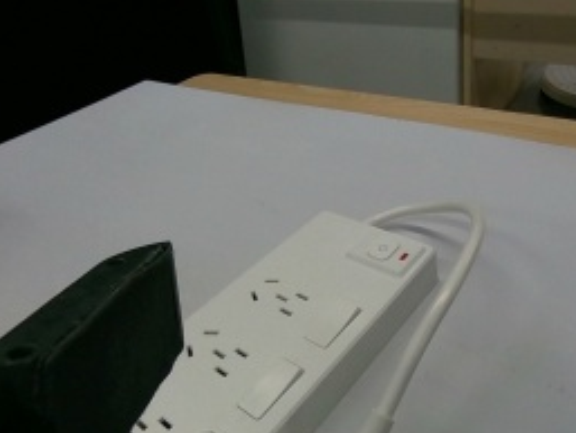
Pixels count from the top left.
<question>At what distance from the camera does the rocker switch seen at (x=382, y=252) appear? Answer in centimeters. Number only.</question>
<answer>26.8</answer>
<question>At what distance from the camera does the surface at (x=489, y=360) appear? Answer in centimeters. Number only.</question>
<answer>22.6</answer>
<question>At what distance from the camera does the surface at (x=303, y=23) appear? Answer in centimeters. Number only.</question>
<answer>159.7</answer>
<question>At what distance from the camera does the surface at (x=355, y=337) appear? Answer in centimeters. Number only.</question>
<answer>22.6</answer>
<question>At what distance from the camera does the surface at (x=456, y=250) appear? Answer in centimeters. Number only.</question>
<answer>29.8</answer>
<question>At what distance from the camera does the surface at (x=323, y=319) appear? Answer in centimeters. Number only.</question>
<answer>23.9</answer>
